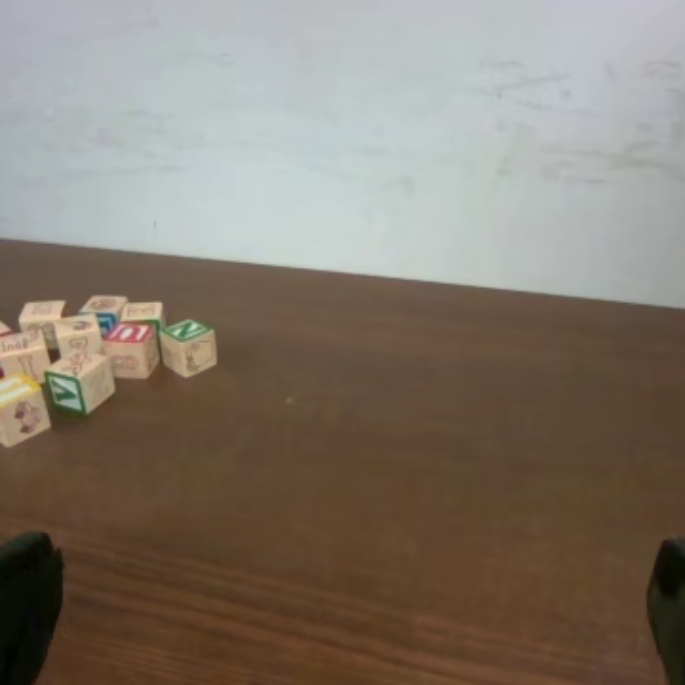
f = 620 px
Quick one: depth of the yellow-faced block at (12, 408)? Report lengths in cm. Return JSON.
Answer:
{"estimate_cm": 38.0}
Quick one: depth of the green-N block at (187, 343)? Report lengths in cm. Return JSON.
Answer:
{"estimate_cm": 45.2}
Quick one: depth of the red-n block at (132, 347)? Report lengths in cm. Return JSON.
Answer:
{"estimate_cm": 44.4}
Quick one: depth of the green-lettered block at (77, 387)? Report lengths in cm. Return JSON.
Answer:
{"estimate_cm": 40.7}
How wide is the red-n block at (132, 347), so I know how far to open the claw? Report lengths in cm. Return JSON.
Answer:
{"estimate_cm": 3.7}
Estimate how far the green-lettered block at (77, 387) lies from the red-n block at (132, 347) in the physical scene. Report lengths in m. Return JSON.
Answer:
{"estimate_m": 0.051}
